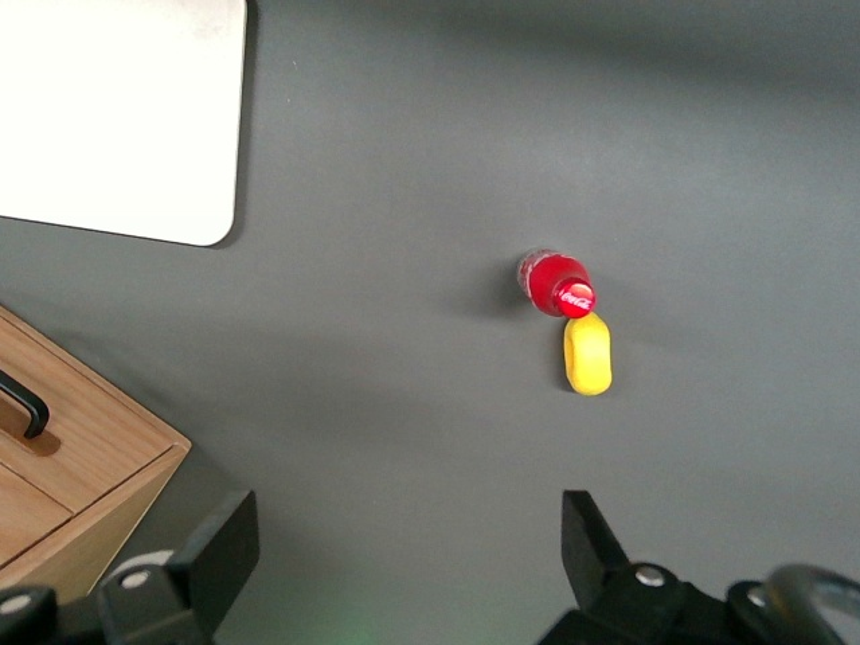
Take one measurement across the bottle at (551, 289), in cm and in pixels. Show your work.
Actual size: about 4.9 cm
Edge pixels: (535, 306), (579, 262)
Apparent size = sqrt((579 - 535)^2 + (306 - 262)^2) = 62 px
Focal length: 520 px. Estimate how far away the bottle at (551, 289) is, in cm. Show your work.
Depth = focal length * actual size / apparent size = 520 * 4.9 / 62 = 41.1 cm
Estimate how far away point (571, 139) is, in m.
0.505
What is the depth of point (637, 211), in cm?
51.5
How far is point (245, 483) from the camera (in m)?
0.593
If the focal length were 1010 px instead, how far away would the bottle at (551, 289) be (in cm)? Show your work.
Depth = focal length * actual size / apparent size = 1010 * 4.9 / 62 = 79.8 cm
